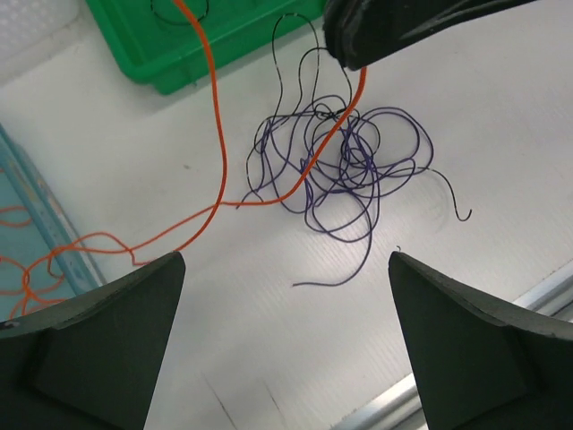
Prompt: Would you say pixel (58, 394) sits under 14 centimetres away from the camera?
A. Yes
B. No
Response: A

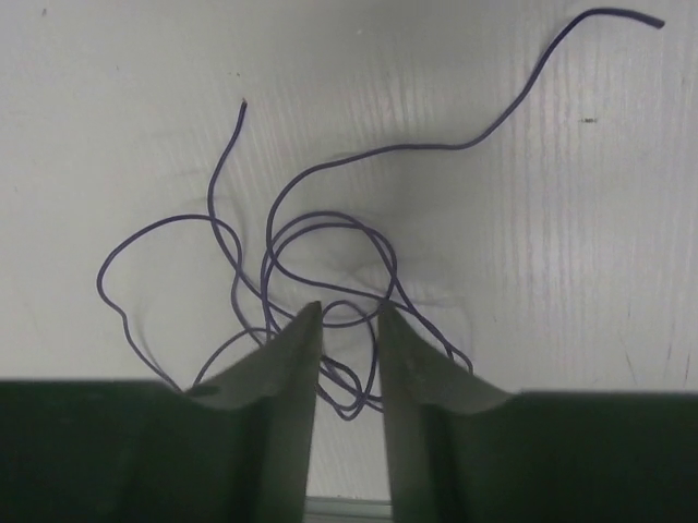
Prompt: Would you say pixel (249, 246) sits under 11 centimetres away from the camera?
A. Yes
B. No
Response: B

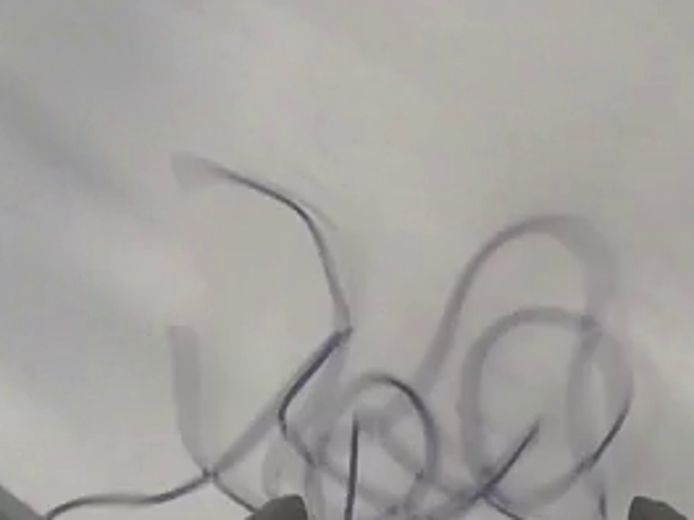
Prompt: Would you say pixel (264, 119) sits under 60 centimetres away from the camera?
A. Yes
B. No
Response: A

